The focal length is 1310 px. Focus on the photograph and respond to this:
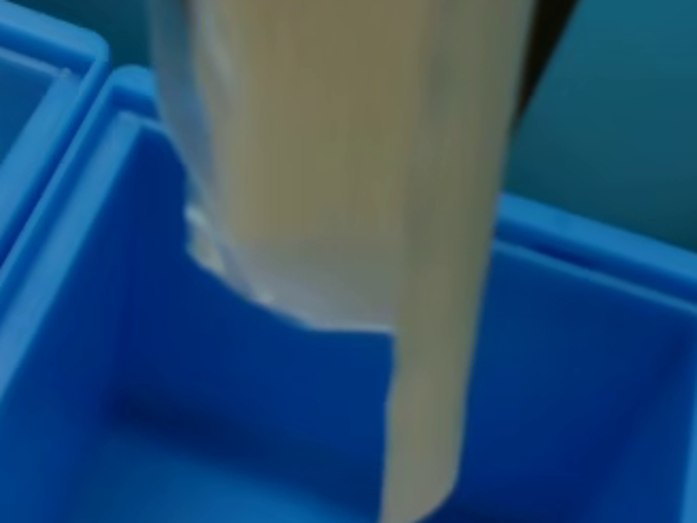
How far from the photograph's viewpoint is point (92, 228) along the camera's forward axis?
273mm

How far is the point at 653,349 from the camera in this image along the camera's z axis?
0.295 metres

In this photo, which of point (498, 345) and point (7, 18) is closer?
point (7, 18)

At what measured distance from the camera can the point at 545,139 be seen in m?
0.460

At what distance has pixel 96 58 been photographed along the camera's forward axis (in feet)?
0.941

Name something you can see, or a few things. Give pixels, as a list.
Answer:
- hanging packet (349,71)

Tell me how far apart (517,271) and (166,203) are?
0.082 meters

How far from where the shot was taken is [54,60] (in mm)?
291

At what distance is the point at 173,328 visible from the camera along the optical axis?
345 mm

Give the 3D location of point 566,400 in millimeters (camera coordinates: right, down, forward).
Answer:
(52, 33, 319)

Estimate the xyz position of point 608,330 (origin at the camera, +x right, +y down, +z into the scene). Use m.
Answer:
(0.058, 0.015, 0.296)

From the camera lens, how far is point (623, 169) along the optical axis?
46.0cm

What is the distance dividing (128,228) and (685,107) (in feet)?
0.695

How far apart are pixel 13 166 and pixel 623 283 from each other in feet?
0.431

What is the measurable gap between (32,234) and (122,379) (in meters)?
0.115

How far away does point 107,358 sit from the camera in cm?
34.1

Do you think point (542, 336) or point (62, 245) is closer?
point (62, 245)

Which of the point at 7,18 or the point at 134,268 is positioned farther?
the point at 134,268
